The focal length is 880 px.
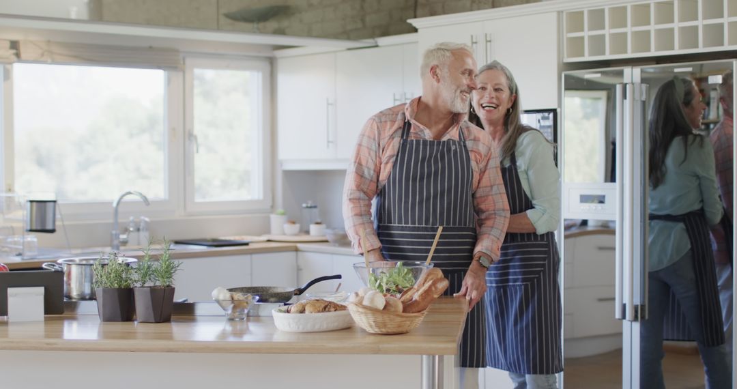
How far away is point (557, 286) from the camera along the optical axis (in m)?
3.31

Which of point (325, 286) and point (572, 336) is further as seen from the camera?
point (325, 286)

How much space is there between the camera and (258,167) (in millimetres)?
5945

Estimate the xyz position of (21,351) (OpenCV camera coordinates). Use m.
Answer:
(-0.92, 0.41, 2.32)

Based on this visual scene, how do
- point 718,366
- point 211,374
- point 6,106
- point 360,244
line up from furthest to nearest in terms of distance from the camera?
point 6,106, point 718,366, point 360,244, point 211,374

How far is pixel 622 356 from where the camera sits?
4.08 m

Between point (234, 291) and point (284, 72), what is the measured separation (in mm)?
3522

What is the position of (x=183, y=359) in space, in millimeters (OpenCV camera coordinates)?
(-482, 431, 2285)

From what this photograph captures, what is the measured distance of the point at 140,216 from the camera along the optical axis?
536 cm

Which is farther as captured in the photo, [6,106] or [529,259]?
[6,106]

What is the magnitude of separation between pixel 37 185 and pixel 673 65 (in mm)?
3476

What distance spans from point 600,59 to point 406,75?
1303 mm

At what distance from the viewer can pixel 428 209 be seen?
9.55 ft

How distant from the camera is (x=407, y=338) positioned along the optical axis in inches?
79.4

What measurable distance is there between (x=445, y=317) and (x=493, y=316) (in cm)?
108

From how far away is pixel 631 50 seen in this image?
4.10m

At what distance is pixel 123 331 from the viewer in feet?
7.09

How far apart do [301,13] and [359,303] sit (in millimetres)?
3382

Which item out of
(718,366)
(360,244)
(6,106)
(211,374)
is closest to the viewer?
(211,374)

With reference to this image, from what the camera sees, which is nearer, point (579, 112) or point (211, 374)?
point (211, 374)

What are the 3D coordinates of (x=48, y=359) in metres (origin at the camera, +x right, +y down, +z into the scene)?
(-0.85, 0.44, 2.32)

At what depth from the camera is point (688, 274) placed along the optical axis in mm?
3887

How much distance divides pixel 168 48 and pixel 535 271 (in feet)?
10.1
